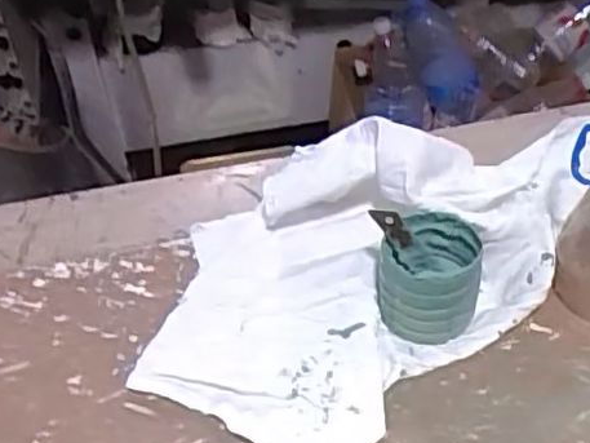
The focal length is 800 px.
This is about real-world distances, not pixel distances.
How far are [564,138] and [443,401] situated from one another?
23.1 centimetres

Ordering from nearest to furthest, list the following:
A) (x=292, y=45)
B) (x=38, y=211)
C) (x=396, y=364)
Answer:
1. (x=396, y=364)
2. (x=38, y=211)
3. (x=292, y=45)

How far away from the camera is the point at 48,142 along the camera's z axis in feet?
8.158

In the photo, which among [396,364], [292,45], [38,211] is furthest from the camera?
[292,45]

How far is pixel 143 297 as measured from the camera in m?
0.581

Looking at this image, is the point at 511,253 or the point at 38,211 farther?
the point at 38,211

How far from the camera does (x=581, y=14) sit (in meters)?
1.447

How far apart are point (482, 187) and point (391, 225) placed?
92 millimetres

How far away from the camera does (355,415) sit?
481mm

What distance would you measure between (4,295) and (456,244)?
1.034 feet

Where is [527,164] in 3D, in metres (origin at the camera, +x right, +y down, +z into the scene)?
(0.167, -0.041, 0.561)

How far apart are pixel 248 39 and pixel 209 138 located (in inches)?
8.84

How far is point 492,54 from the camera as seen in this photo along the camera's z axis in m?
1.505

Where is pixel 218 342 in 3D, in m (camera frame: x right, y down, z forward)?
(-0.047, 0.079, 0.528)

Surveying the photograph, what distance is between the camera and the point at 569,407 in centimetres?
48.1

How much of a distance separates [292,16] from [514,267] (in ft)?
3.869

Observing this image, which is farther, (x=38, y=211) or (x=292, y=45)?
(x=292, y=45)

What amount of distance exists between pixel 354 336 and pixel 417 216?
9.0cm

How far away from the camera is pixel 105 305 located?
1.893 feet

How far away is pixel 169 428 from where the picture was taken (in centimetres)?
49.6

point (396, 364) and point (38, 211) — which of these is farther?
point (38, 211)

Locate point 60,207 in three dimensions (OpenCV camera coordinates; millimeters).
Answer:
(-178, -10, 663)

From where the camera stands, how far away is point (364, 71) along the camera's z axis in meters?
1.685
